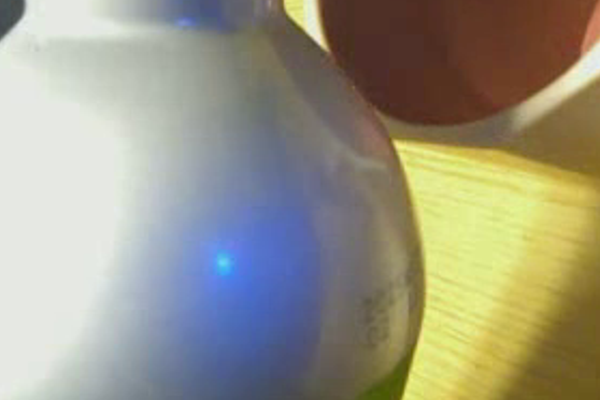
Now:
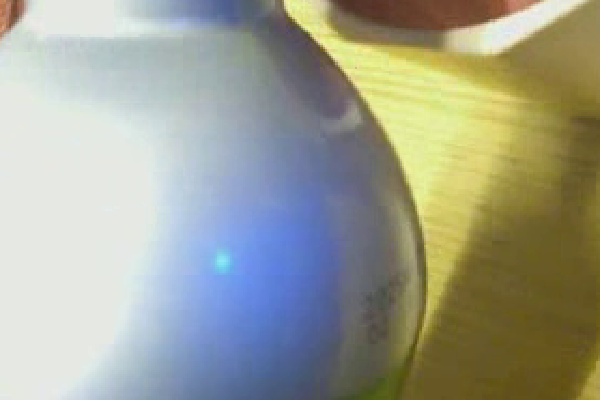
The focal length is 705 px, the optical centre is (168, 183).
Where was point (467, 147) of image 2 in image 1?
[539, 230]
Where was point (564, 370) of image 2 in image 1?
out of view
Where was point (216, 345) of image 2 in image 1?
moved
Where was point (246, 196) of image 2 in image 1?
moved
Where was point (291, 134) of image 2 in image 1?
moved
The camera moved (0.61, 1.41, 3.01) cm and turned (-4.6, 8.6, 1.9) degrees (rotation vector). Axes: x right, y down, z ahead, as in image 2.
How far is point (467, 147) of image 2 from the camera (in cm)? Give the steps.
In image 1: (539, 230)
Lens distortion: too large to triangulate
Depth ≈ 18.9 cm
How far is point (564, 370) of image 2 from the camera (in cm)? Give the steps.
In image 1: out of view, so can't triangulate
Depth ≈ 16.1 cm
